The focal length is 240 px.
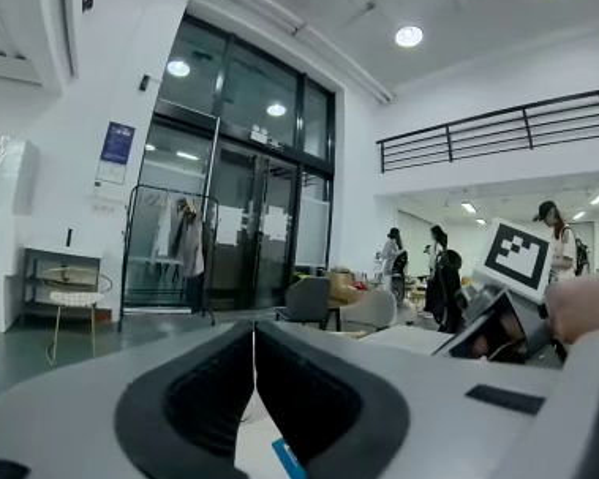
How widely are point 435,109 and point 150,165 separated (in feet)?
17.684

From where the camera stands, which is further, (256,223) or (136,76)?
(256,223)

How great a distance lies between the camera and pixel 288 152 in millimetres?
3845

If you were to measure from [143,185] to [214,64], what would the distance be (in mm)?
2295

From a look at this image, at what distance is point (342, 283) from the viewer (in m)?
4.051

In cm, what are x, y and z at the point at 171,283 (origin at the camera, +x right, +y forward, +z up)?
(-157.9, 273.2, -59.6)

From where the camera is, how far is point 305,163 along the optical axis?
4.151 m

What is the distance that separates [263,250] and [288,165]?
151.2 centimetres

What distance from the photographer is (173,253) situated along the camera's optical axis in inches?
101.02

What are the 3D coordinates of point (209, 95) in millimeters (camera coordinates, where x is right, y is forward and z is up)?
(-1254, 2904, 2085)

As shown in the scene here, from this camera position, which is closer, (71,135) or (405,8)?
(71,135)

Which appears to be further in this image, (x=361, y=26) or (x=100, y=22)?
(x=361, y=26)

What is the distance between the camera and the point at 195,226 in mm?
2398

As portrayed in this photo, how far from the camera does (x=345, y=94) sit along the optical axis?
14.664 ft

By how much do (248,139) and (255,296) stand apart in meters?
2.386

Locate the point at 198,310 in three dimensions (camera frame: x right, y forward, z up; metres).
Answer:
(-1.295, 2.941, -0.970)

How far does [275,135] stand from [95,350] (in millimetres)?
3813

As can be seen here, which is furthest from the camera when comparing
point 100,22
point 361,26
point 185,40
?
point 361,26

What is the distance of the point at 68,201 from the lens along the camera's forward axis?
64.44 inches

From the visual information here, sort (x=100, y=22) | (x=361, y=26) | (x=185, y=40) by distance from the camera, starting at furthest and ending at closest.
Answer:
(x=361, y=26), (x=185, y=40), (x=100, y=22)

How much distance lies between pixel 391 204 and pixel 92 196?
225.66 inches

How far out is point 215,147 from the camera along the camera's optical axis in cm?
293.3

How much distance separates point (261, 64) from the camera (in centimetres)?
352.6
